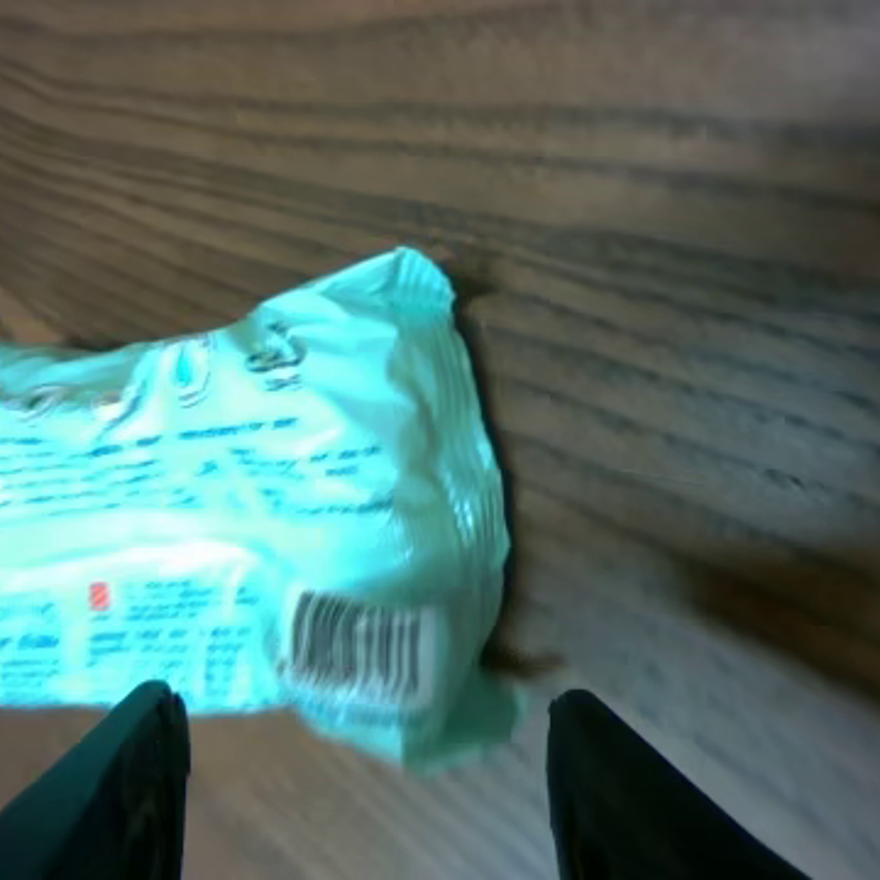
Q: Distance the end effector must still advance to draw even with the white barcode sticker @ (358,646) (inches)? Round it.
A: 1in
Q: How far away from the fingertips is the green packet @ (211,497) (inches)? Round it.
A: 2in
